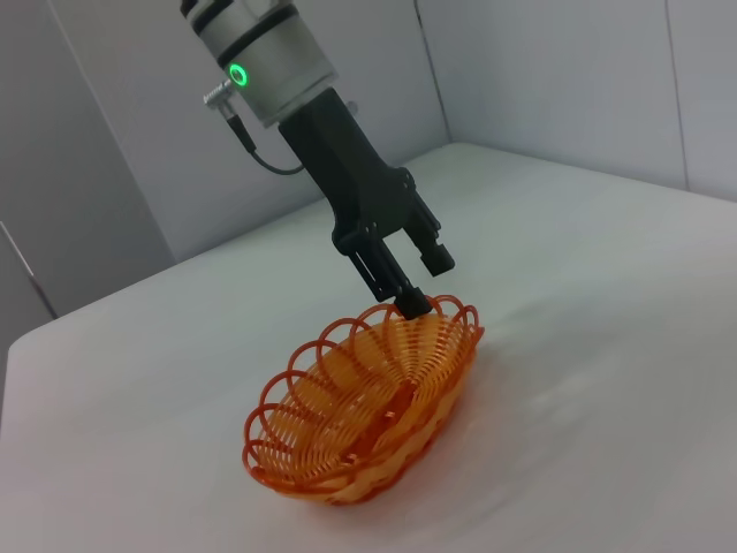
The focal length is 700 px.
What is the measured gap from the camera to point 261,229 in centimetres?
86.4

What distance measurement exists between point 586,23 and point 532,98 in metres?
0.124

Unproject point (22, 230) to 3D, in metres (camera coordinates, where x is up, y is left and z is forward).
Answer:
(0.068, 0.512, 1.020)

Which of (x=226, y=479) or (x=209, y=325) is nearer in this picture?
(x=226, y=479)

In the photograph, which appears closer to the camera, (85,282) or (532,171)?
(532,171)

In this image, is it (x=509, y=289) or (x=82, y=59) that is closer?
(x=509, y=289)

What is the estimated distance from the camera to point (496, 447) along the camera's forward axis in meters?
0.393

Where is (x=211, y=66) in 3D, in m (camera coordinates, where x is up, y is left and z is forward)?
(0.242, 0.188, 0.801)

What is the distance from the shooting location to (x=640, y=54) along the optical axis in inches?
23.04

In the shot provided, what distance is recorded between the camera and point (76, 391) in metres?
0.625

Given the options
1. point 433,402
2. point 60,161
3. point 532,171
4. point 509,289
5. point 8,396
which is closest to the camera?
point 433,402

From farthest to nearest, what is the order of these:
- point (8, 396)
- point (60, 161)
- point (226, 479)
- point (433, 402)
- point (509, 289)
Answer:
point (60, 161) → point (8, 396) → point (509, 289) → point (226, 479) → point (433, 402)

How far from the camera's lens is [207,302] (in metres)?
0.711

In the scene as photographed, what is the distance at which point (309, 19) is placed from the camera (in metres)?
0.826

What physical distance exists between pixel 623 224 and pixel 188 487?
0.393 meters

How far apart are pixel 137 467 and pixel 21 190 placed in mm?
657

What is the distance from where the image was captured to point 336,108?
396mm

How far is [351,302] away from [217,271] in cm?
23.7

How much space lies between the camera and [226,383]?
555 millimetres

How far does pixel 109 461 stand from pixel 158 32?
483 mm

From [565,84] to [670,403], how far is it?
1.312 ft

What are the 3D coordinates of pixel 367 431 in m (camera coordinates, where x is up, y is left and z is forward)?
(-0.091, 0.005, 0.414)

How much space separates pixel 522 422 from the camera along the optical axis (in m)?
0.405
